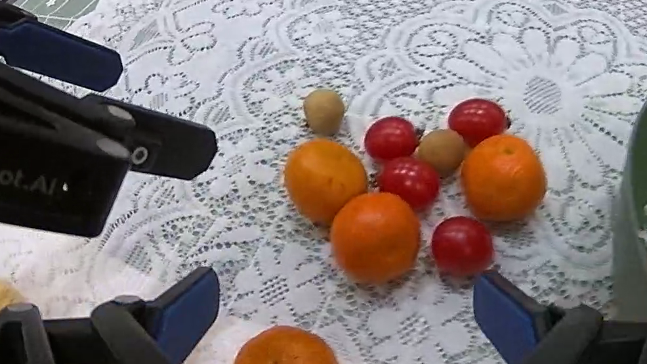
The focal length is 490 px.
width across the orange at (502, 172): 4.3cm
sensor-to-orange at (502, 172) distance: 23.7cm
